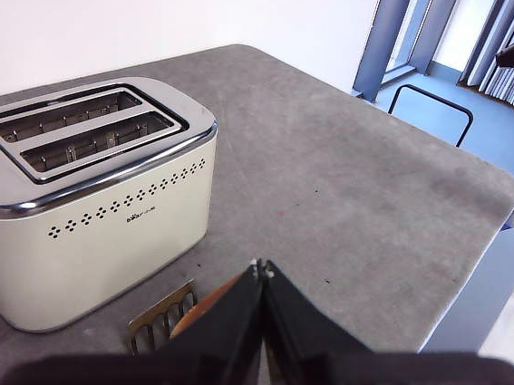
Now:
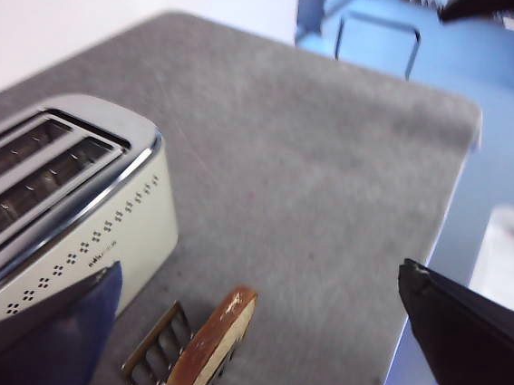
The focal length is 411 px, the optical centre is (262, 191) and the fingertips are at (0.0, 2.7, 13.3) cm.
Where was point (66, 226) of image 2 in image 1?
[119, 174]
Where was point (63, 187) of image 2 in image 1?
[122, 144]
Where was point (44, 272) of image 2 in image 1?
[90, 209]
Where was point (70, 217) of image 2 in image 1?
[123, 169]
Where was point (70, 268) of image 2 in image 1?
[111, 215]
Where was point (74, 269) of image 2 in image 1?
[114, 218]
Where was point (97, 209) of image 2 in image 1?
[148, 169]
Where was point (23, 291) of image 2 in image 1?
[67, 219]
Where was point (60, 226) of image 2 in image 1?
[113, 172]
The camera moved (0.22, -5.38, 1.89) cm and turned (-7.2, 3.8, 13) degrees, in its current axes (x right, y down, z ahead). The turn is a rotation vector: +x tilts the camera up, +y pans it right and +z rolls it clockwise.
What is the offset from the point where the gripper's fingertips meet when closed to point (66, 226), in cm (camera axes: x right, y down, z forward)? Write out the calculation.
Match in image 1: (119, 174)
Lens distortion: small
Corrected for the turn = (119, 174) rotated by (7.2, -3.8, -13) degrees = (80, 158)
Disparity in y = 158 - 226 = -68 px
Pixels from centre = 158 - 191 = -33 px
Depth = (focal length * move down - pixels from centre * move ahead) / disparity = (411 * (-5.38) - (-33) * 1.89) / (-68) = (-2211.18 - (-62.37)) / (-68) = -2148.81 / (-68) = 31.6 cm
Right of the camera = (x - centre x) * depth / focal length = (66 - 262) * 31.6 / 411 = -15.1 cm
Down from the camera = (y - centre y) * depth / focal length = (226 - 191) * 31.6 / 411 = 2.7 cm
From the fingertips = (right, down, depth) - fingertips = (-15.1, 2.7, 31.6) - (0.0, 2.7, 13.3) = (-15.1, 0.0, 18.3) cm
Between the fingers? no
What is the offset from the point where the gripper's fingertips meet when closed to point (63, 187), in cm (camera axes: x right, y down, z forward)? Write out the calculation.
Match in image 1: (122, 144)
Lens distortion: small
Corrected for the turn = (122, 144) rotated by (7.2, -3.8, -13) degrees = (75, 127)
Disparity in y = 127 - 187 = -60 px
Pixels from centre = 127 - 191 = -64 px
Depth = (focal length * move down - pixels from centre * move ahead) / disparity = (411 * (-5.38) - (-64) * 1.89) / (-60) = (-2211.18 - (-120.96)) / (-60) = -2090.22 / (-60) = 34.8 cm
Right of the camera: about -16.7 cm
Down from the camera: about -0.4 cm
From the fingertips = (right, down, depth) - fingertips = (-16.7, -0.4, 34.8) - (0.0, 2.7, 13.3) = (-16.7, -3.1, 21.5) cm
Between the fingers? no
